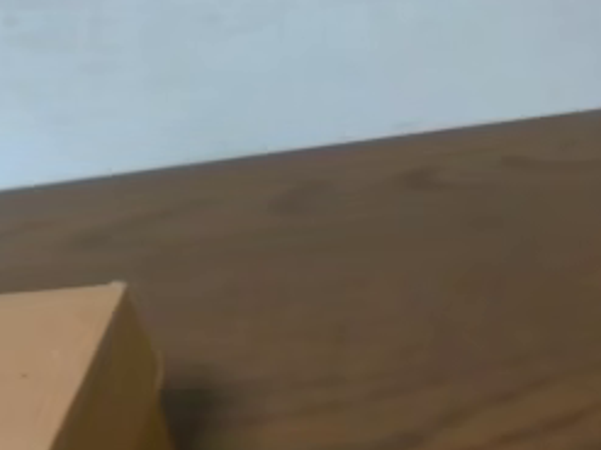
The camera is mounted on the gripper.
which is nearer, point (149, 237) or point (524, 324)
point (524, 324)

Could you estimate how far point (575, 198) is from the camera in mm? Roughly is fine. Spell it out.
five hundred two millimetres

Find out if point (156, 334) is farther than 200 millimetres from the camera
Yes or no?
yes

